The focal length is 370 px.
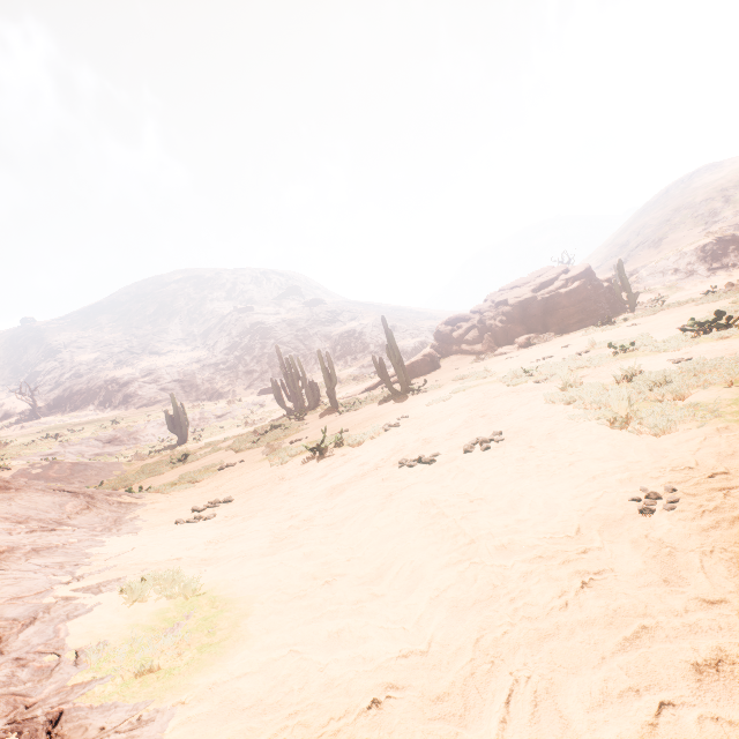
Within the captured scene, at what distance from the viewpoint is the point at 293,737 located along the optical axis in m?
1.75

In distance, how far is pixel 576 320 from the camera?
23.2 m

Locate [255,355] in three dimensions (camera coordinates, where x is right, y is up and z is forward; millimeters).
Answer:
(-19479, 2472, 63281)

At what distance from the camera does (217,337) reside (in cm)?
7300

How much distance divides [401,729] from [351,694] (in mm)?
407

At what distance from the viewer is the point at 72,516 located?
6324mm

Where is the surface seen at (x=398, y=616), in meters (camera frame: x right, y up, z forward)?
(0.20, -1.68, 2.51)

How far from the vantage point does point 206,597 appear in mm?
3189

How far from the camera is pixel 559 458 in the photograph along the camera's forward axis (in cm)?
427

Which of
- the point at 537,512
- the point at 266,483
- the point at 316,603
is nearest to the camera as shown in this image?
the point at 316,603

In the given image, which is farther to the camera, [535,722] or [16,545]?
[16,545]

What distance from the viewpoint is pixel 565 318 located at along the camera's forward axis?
2356cm

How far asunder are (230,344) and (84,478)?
5233cm

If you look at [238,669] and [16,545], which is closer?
[238,669]

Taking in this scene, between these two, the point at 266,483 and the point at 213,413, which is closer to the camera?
the point at 266,483

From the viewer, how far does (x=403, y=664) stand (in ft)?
6.83

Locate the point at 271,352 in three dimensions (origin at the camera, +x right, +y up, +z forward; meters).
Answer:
(-16.59, 2.85, 62.81)

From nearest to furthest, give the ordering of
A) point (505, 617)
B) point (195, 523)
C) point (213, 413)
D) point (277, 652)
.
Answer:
point (505, 617) → point (277, 652) → point (195, 523) → point (213, 413)

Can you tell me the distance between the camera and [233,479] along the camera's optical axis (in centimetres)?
945

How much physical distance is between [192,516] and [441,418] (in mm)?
5587

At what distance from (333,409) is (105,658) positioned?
1857 centimetres

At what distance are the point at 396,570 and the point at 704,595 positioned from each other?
195 centimetres

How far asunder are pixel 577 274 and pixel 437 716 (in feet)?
93.6
